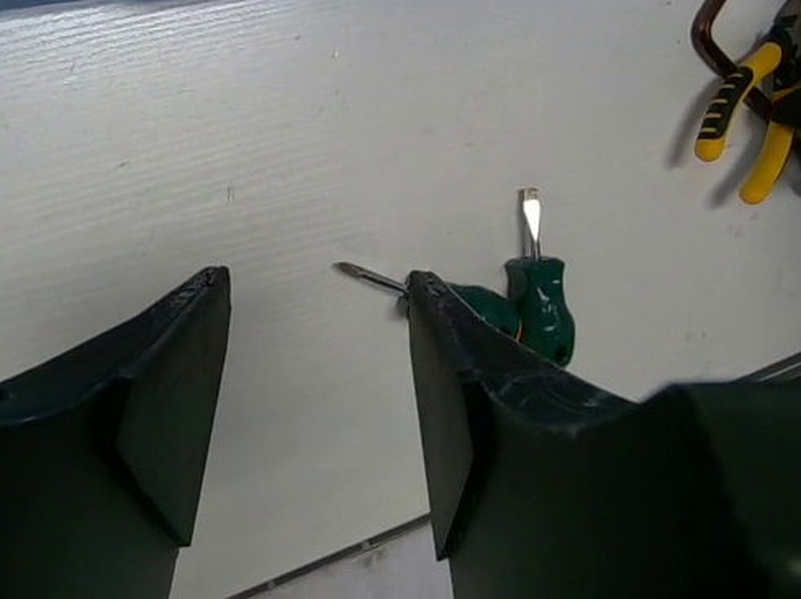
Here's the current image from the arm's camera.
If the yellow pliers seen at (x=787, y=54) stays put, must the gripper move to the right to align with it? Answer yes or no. yes
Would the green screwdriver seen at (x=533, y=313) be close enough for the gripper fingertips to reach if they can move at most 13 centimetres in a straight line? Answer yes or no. no
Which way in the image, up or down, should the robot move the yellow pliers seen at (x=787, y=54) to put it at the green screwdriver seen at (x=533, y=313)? down
